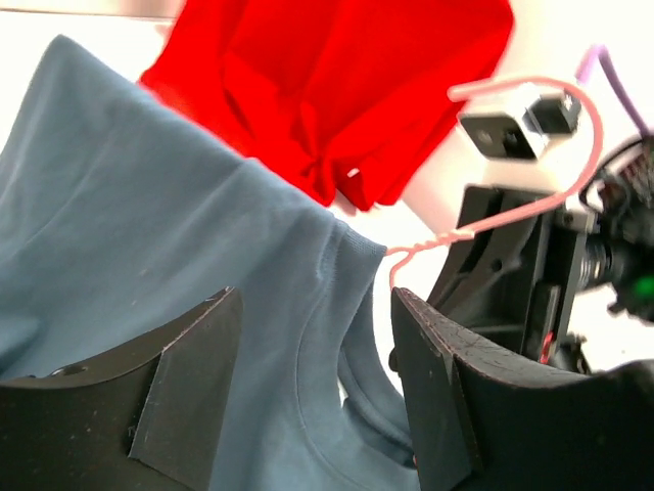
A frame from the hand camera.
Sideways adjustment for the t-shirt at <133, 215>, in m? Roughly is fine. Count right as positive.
-0.10

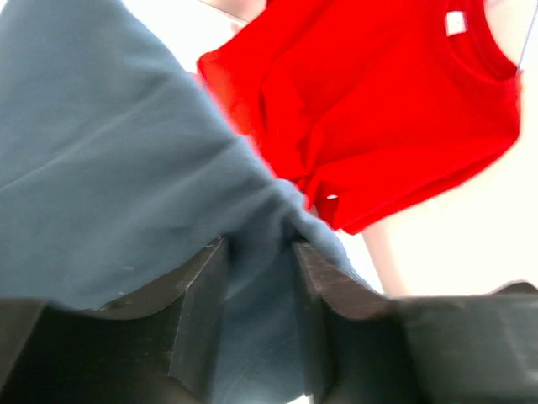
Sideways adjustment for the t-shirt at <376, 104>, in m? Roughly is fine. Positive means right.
+0.17

